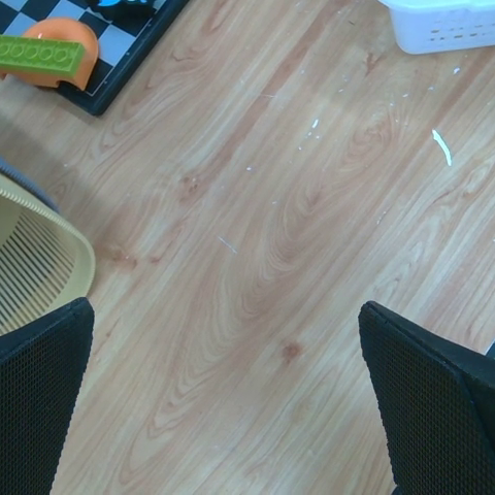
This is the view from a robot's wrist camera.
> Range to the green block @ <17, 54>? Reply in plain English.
It's 42.0 cm away.
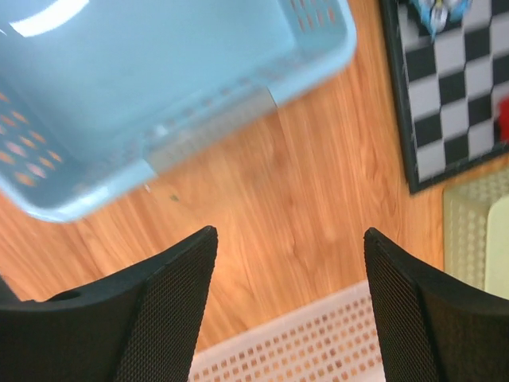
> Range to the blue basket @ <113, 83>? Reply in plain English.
It's 25.1 cm away.
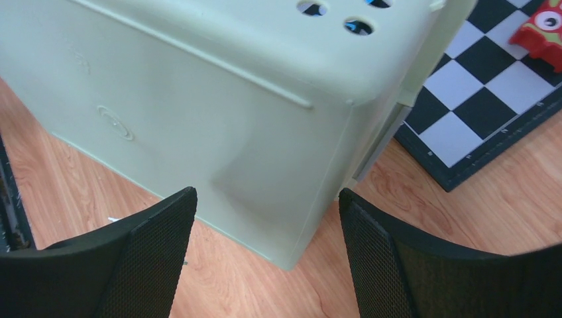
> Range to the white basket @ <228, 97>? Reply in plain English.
It's 9.9 cm away.
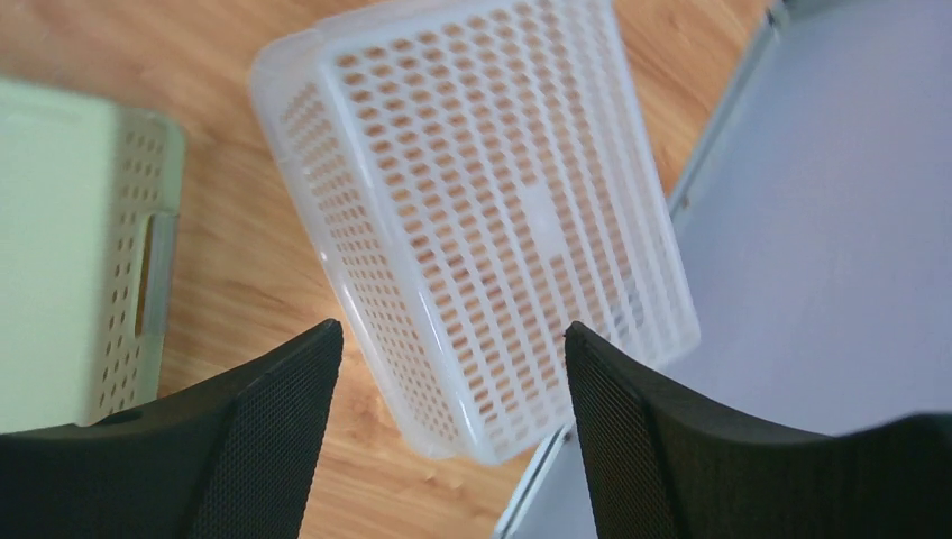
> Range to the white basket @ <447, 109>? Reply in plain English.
It's 27.9 cm away.
